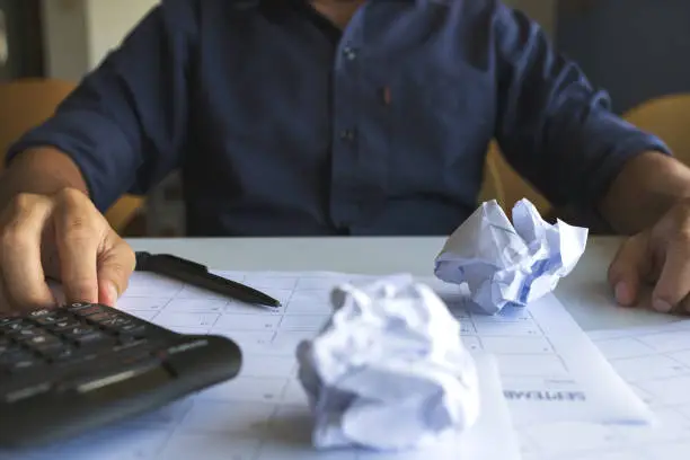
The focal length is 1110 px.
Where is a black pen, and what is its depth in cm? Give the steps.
Location: (201, 277)
Endpoints: (136, 256), (280, 304)
Apparent size = sqrt((280 - 136)^2 + (304 - 256)^2) = 152 px
Physical size: about 8.7 cm
Distance = focal length * physical size / apparent size = 1110 * 8.7 / 152 = 63.5 cm
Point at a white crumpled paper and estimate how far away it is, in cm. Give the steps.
Location: (388, 370)
Endpoints: (304, 341), (478, 410)
Apparent size = sqrt((478 - 304)^2 + (410 - 341)^2) = 187 px
Physical size: about 7.5 cm
Distance = focal length * physical size / apparent size = 1110 * 7.5 / 187 = 44.5 cm
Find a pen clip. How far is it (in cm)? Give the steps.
Location: (168, 261)
Endpoints: (136, 258), (208, 270)
Apparent size = sqrt((208 - 136)^2 + (270 - 258)^2) = 73 px
Physical size: about 4.3 cm
Distance = focal length * physical size / apparent size = 1110 * 4.3 / 73 = 65.4 cm
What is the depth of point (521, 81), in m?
0.943
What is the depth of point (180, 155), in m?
0.952
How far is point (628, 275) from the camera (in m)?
0.636
